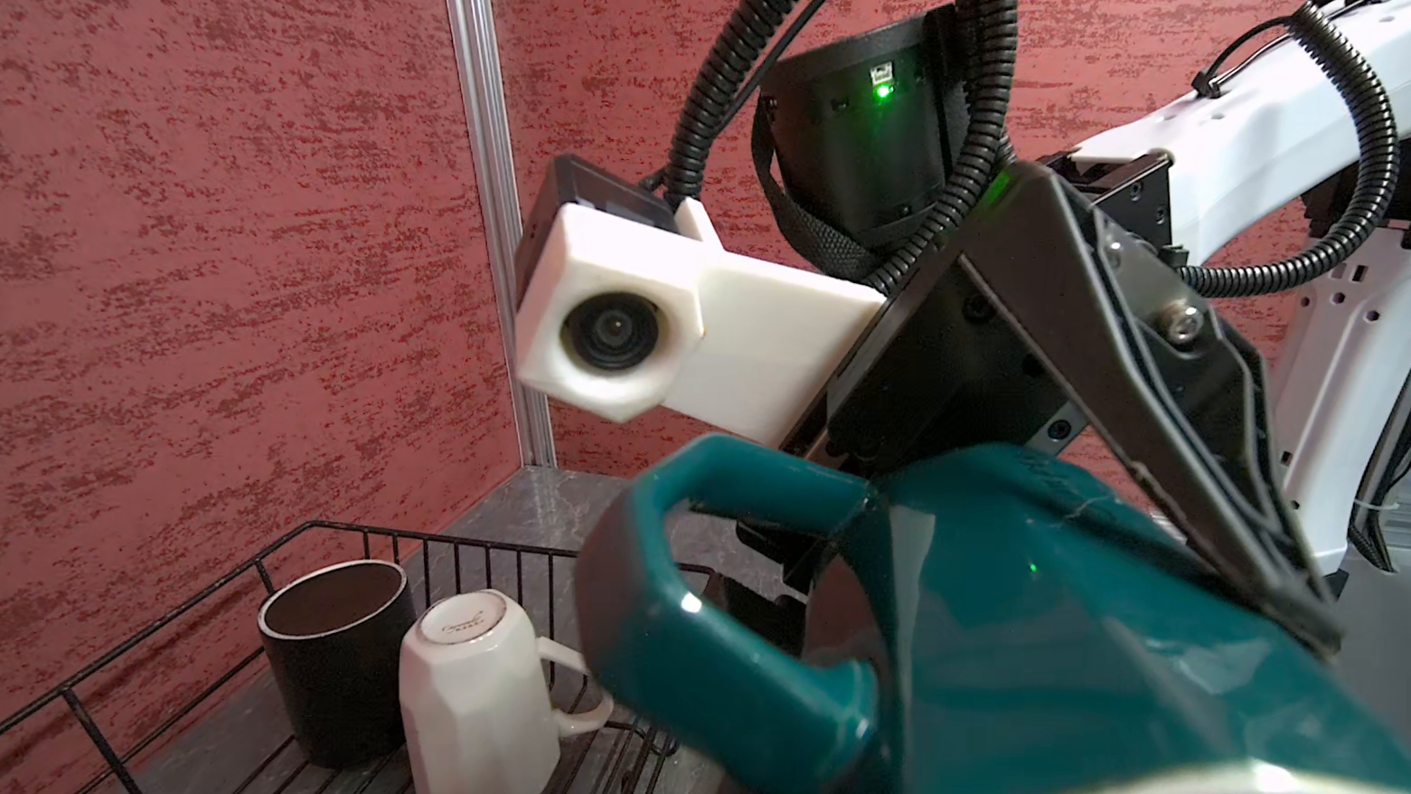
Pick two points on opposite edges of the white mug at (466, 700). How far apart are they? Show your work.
Real size ≈ 12.3 cm
Opposite edges: (403, 642), (549, 778)
Size in pixels = √((549 - 403)² + (778 - 642)²) = 200 px
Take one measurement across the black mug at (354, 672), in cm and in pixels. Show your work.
Real size ≈ 12.4 cm
Opposite edges: (320, 569), (382, 754)
Size in pixels = √((382 - 320)² + (754 - 569)²) = 195 px
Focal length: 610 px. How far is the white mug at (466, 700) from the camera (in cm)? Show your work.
Distance from the camera = focal length × real size / size in pixels = 610 × 12.3 / 200 = 37.5 cm
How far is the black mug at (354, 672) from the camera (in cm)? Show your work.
Distance from the camera = focal length × real size / size in pixels = 610 × 12.4 / 195 = 38.8 cm
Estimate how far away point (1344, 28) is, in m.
0.255
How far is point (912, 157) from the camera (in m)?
0.194
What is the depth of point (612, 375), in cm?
13.0
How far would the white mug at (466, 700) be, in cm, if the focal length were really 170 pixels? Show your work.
Distance from the camera = focal length × real size / size in pixels = 170 × 12.3 / 200 = 10.5 cm
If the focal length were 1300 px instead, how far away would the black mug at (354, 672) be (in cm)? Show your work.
Distance from the camera = focal length × real size / size in pixels = 1300 × 12.4 / 195 = 82.7 cm
